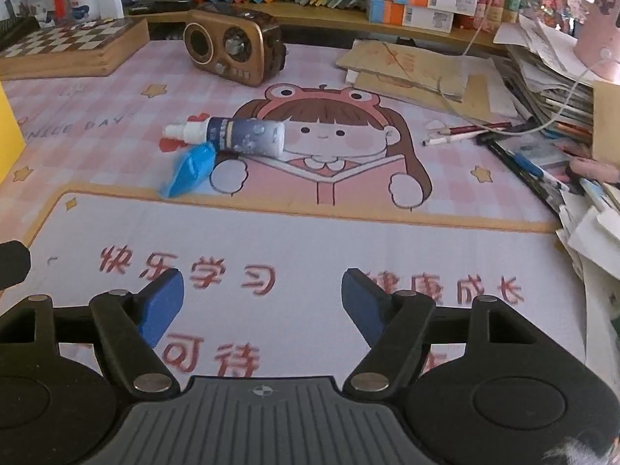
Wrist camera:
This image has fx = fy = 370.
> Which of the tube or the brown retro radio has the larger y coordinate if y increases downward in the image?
the tube
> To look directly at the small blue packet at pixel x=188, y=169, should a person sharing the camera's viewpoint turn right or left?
left
